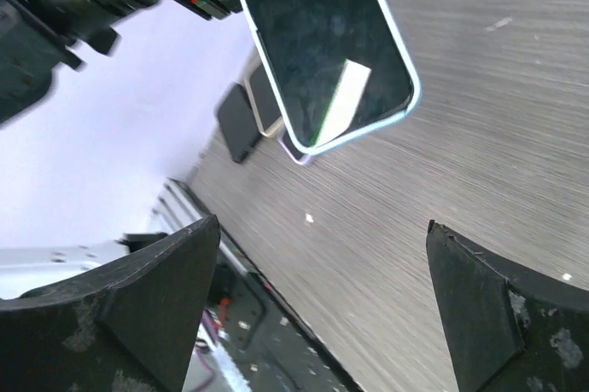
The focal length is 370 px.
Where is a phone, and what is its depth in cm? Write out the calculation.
Location: (329, 43)
Edge pixels: (266, 72), (396, 25)
Apparent span = √((396 − 266)² + (72 − 25)²) = 138 px
Real span ≈ 7.7 cm
Distance = focal length × real span / apparent span = 370 × 7.7 / 138 = 20.6 cm
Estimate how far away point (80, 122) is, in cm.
61.4
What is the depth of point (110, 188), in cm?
68.7
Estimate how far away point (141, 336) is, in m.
0.09
